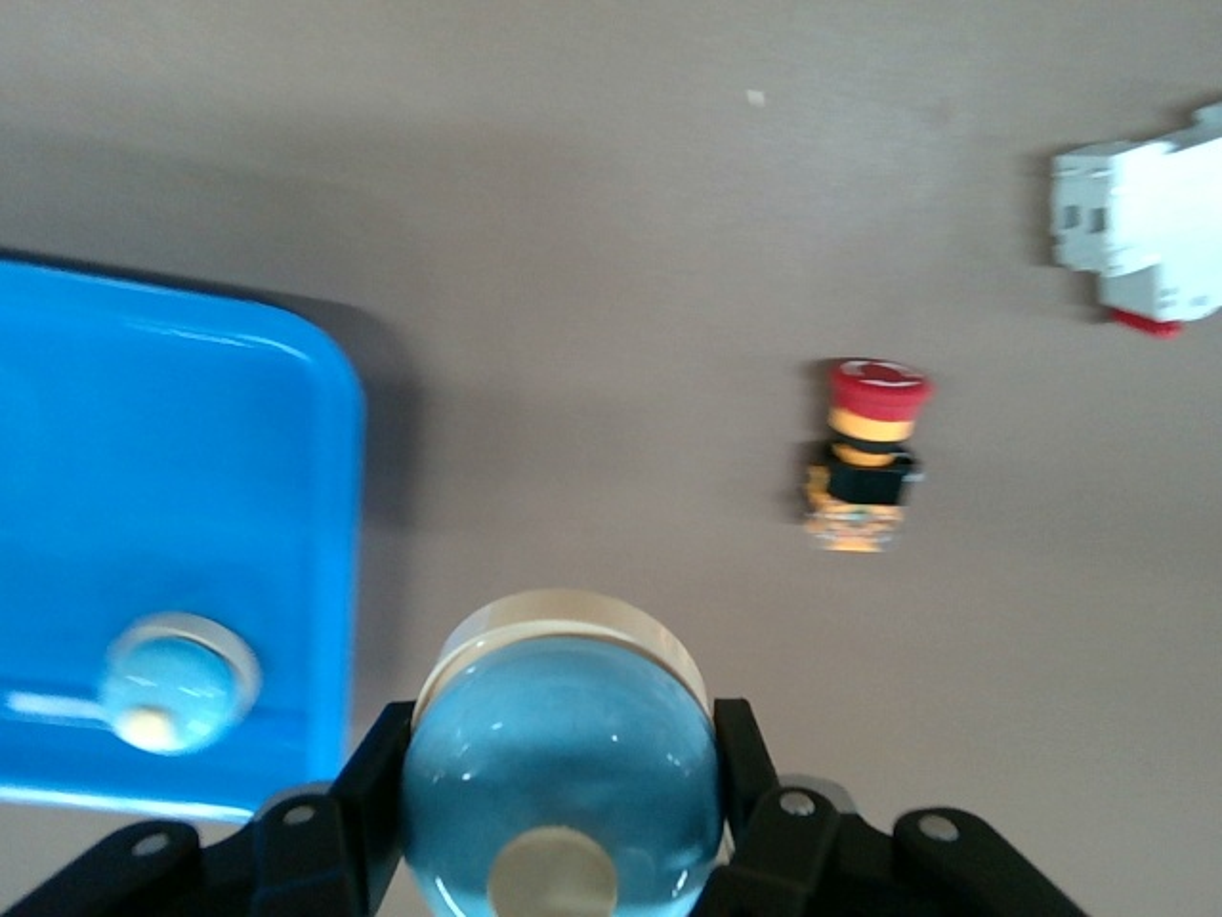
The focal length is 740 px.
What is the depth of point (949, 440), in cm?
32.9
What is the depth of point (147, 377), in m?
0.305
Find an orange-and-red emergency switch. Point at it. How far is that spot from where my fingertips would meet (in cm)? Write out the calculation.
Where the fingertips would meet: pixel (566, 730), depth: about 16.4 cm
Orange-and-red emergency switch: pixel (860, 472), depth: about 30.2 cm
Forward = object depth - fingertip depth = 30.2 - 16.4 = 13.8 cm
Right of the fingertips: about 11.1 cm
Down from the fingertips: about -5.5 cm
Distance = sqrt(forward^2 + right^2 + down^2) = sqrt(13.8^2 + 11.1^2 + (-5.5)^2) = 18.5 cm
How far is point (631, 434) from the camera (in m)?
0.322
